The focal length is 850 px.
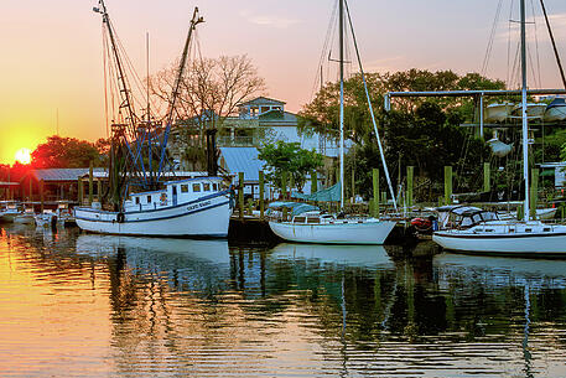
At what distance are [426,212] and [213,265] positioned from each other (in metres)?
19.6

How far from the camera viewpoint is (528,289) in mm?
31561

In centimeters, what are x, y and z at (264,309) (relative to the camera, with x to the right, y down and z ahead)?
(-59, 374, 2644)

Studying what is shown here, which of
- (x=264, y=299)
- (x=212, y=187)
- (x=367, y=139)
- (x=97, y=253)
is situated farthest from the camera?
(x=367, y=139)

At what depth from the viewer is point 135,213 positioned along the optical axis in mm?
65561

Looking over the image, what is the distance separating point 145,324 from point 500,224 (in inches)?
1039

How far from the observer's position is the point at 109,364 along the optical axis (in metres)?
17.8

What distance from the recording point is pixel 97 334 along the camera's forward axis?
21700 mm

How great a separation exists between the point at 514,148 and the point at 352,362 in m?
59.0

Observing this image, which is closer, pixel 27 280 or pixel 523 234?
pixel 27 280

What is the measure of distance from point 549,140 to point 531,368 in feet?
192

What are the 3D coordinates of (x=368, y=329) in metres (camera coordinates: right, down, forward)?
(2.25, 3.73, 22.84)

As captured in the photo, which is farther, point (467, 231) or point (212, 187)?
point (212, 187)

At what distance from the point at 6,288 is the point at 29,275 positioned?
5.41 metres

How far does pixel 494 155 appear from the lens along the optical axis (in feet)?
251

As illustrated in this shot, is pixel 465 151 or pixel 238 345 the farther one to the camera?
pixel 465 151

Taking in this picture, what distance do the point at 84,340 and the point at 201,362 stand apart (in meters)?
4.18

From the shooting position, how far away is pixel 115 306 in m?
27.2

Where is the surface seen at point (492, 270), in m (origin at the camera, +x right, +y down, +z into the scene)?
(9.21, 3.62, 38.48)

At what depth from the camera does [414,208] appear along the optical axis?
5850 cm

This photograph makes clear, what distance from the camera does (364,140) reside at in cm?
7660

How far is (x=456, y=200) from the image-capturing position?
204ft

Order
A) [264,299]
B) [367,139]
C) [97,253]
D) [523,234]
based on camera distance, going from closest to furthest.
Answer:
[264,299]
[523,234]
[97,253]
[367,139]
